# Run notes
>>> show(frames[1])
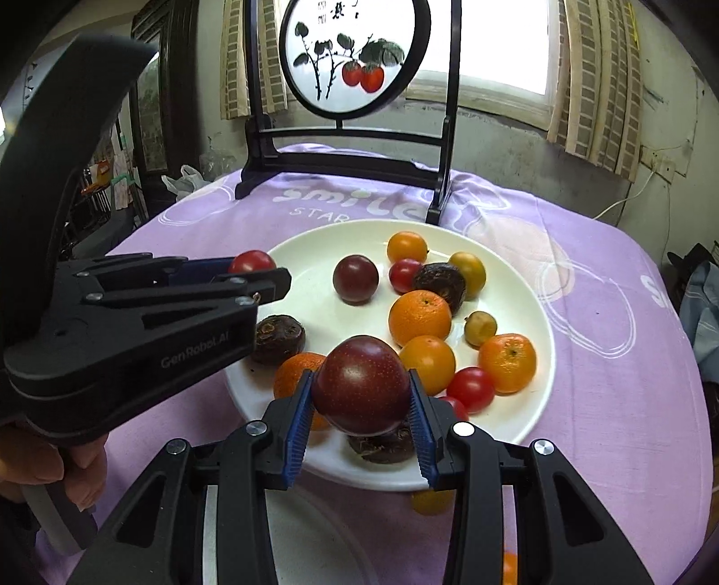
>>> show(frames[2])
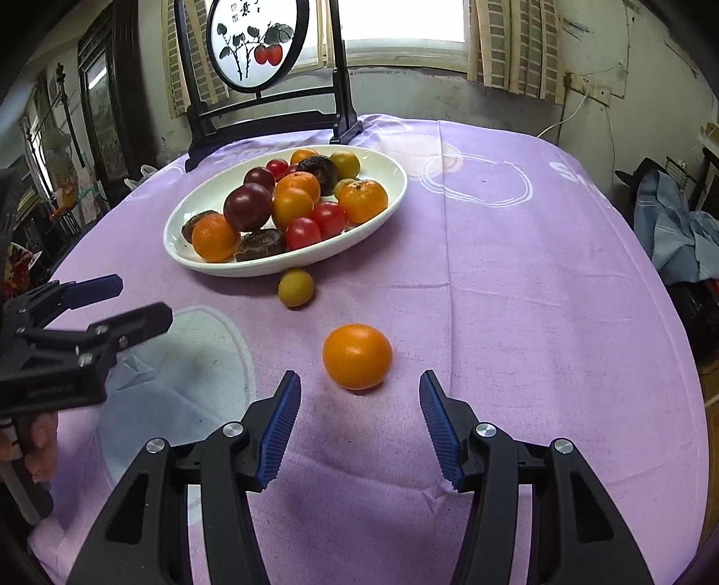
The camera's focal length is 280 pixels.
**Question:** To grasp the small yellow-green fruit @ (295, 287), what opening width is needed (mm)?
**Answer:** 27 mm

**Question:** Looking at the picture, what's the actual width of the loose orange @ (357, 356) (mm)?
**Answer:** 36 mm

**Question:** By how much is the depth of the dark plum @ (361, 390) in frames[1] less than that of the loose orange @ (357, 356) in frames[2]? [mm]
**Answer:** 40 mm

